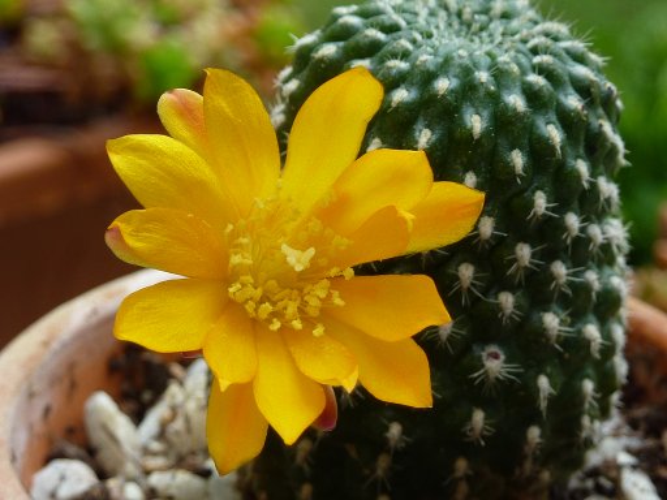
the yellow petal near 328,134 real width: 0.3in
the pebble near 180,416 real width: 0.3in
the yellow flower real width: 1.6in
